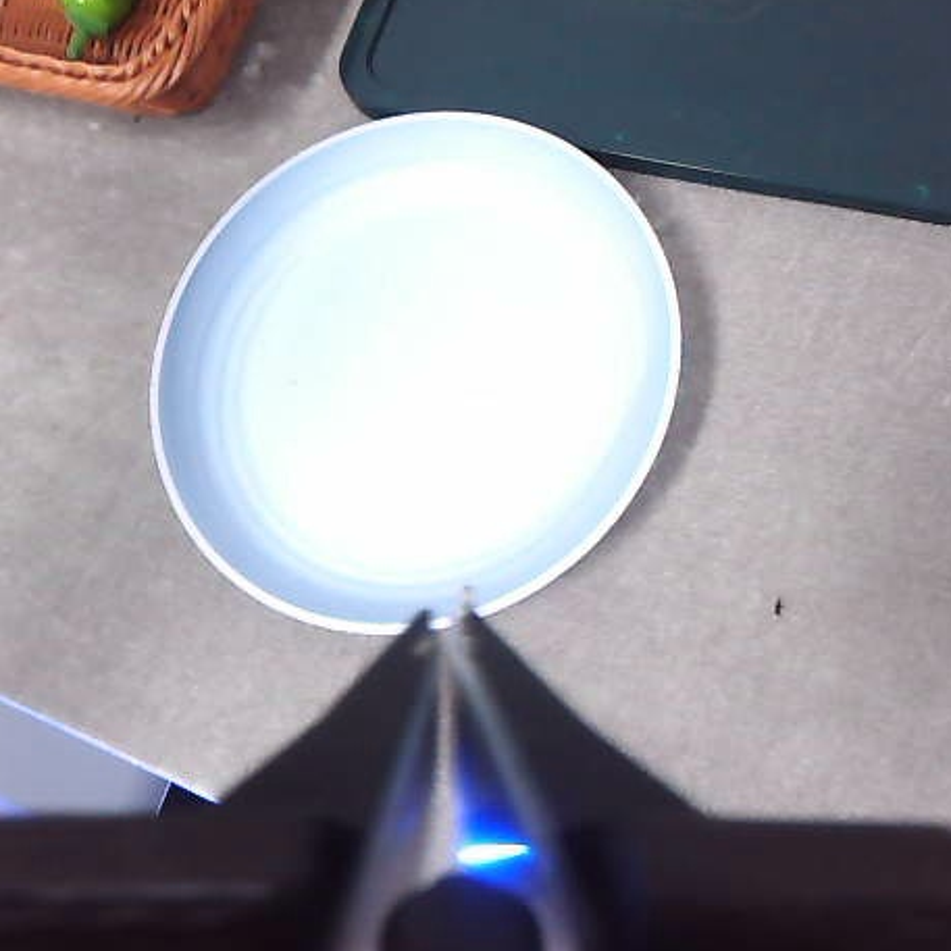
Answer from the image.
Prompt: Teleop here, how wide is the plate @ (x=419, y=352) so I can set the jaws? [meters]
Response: 0.197 m

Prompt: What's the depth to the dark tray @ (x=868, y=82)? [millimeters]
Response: Somewhere near 344 mm.

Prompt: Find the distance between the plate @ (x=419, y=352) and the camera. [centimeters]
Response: It's 36.4 cm away.

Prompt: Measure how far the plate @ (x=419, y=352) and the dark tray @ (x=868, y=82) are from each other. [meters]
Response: Around 0.192 m.

